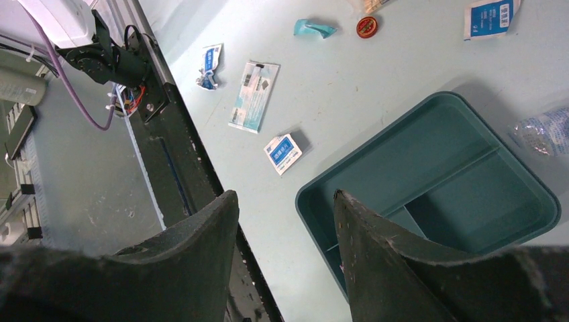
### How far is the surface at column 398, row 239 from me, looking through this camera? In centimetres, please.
Roughly 8.2 centimetres

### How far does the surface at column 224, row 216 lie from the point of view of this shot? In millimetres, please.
Roughly 111 millimetres

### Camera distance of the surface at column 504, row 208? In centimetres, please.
Roughly 27.7 centimetres

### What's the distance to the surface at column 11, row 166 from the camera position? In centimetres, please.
Roughly 81.3 centimetres

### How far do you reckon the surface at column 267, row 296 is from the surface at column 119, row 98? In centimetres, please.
Roughly 49.6 centimetres

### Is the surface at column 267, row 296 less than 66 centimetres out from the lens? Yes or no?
Yes

